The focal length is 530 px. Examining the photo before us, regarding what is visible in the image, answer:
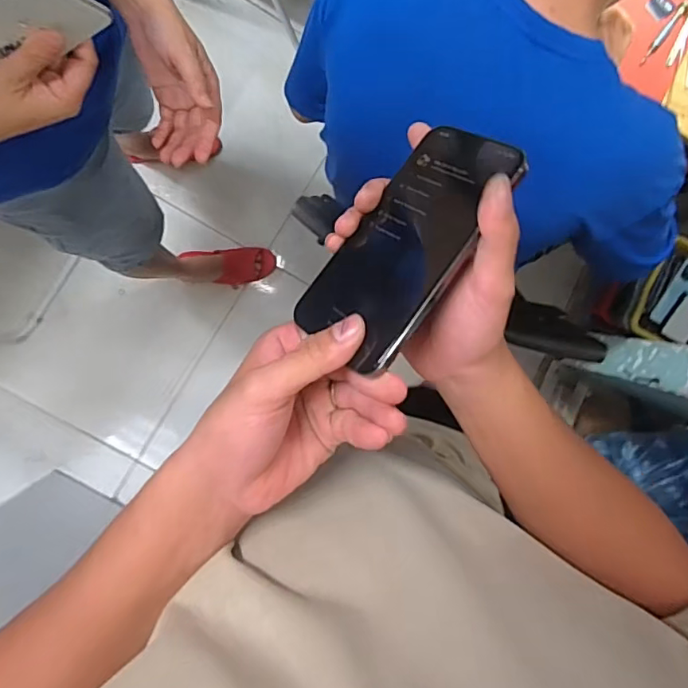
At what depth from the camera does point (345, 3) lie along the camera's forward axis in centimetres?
48.5

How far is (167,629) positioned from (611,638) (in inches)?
8.61

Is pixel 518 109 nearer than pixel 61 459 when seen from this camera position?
Yes

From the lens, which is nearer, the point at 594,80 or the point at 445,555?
the point at 445,555

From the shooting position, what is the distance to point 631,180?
1.534 feet

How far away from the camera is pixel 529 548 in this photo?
34.0 centimetres

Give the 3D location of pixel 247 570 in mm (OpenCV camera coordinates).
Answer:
(-50, 120, 326)

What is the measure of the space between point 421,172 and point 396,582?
234mm

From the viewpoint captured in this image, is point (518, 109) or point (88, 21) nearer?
point (88, 21)

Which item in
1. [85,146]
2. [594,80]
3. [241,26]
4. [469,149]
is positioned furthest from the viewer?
[241,26]

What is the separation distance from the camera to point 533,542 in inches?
13.65

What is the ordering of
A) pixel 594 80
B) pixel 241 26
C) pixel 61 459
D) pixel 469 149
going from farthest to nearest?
pixel 61 459 > pixel 241 26 > pixel 594 80 > pixel 469 149

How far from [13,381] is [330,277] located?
1.365m

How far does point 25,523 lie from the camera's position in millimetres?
1078

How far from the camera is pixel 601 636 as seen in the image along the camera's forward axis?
0.888 feet

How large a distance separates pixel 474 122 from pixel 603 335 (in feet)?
2.892

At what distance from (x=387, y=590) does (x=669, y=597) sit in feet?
0.647

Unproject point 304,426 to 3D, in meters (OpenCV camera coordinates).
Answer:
(-0.021, 0.046, 0.338)

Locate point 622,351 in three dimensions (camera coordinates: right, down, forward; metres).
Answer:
(0.597, 0.009, 1.088)

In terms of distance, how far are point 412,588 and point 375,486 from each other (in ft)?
0.260

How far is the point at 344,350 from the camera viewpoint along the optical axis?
0.288 m

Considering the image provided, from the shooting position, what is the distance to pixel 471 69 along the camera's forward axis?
45.1 cm

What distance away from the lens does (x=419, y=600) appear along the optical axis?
0.295 m
